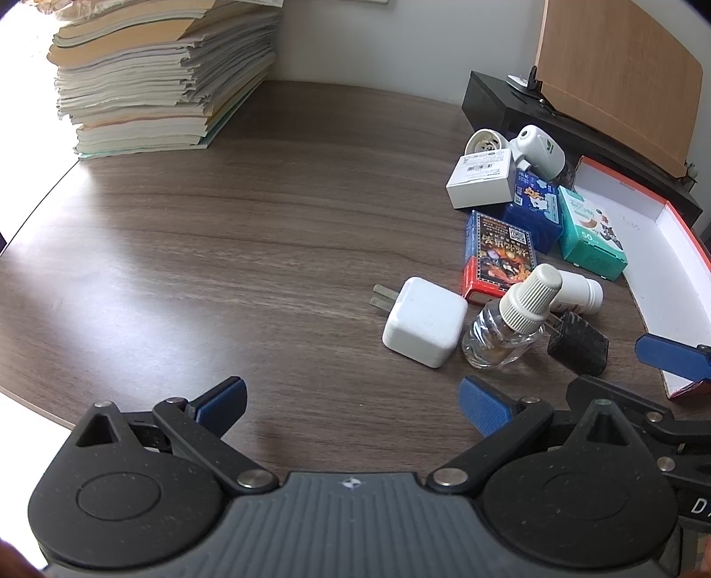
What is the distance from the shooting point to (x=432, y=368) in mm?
194

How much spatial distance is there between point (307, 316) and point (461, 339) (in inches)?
3.96

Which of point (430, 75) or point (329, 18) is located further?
point (430, 75)

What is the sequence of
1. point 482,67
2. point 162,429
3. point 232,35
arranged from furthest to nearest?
point 482,67, point 232,35, point 162,429

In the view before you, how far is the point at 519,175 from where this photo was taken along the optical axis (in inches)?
11.69

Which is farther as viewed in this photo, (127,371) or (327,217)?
(327,217)

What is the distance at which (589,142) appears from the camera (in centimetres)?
32.9

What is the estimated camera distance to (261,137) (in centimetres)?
34.3

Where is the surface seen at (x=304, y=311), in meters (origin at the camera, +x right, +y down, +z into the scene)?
(-0.031, 0.004, 0.209)

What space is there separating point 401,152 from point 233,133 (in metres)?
0.203

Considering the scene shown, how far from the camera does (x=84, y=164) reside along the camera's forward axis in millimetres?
299

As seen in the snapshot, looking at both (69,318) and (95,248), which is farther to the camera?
(95,248)

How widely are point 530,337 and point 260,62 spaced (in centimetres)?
51.1

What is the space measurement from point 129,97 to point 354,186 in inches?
10.77

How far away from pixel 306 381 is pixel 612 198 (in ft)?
1.695

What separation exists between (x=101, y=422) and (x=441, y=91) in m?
0.638

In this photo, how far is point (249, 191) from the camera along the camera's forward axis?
10.93 inches

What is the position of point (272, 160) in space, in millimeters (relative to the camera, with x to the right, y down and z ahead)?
(-84, -148, 312)

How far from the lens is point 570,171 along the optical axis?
0.323m

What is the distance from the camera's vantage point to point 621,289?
10.48 inches

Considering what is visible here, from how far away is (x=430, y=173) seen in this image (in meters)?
0.329

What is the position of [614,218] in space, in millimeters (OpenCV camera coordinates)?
(366, -120, 350)

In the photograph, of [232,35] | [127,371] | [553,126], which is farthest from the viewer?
[553,126]
